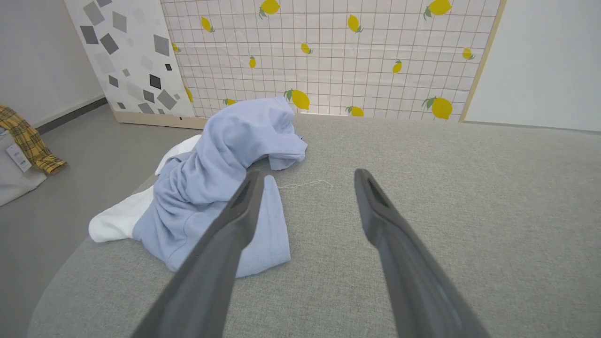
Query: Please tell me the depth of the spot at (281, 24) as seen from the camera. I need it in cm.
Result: 87 cm.
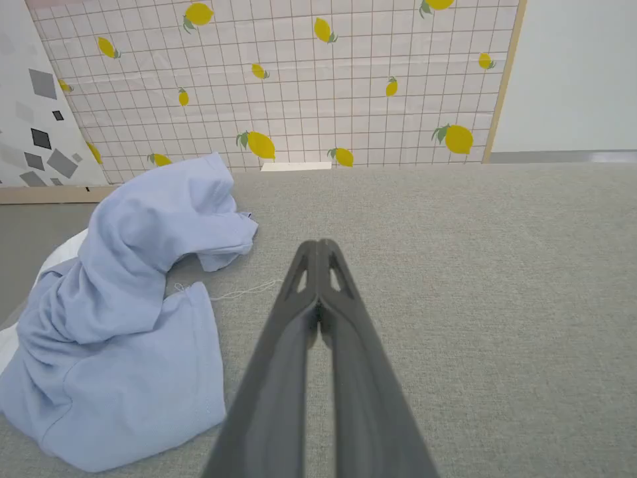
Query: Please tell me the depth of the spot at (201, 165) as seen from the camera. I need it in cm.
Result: 35 cm.
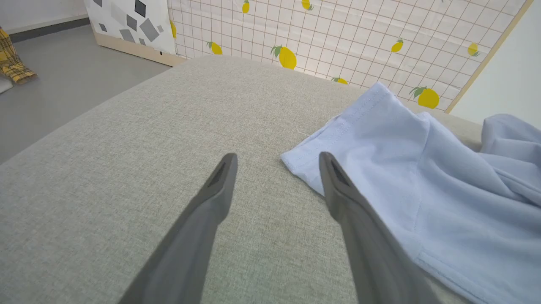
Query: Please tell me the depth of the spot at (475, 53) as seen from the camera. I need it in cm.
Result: 66 cm.
